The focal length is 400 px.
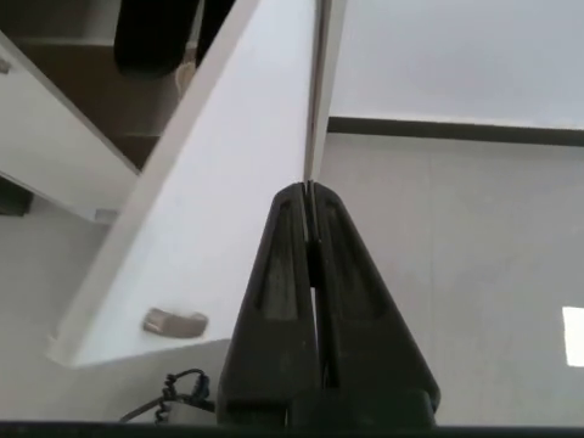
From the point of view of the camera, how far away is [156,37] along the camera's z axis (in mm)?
424

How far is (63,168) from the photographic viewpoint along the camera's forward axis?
2.240 feet

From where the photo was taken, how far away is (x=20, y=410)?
3.322 feet

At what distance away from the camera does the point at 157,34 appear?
1.393ft

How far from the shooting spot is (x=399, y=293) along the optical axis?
107.9 cm

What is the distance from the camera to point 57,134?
54.3cm

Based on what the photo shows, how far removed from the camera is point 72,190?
819mm

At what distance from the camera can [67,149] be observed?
0.591 meters

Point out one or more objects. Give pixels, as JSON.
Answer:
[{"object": "door", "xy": [195, 208]}]
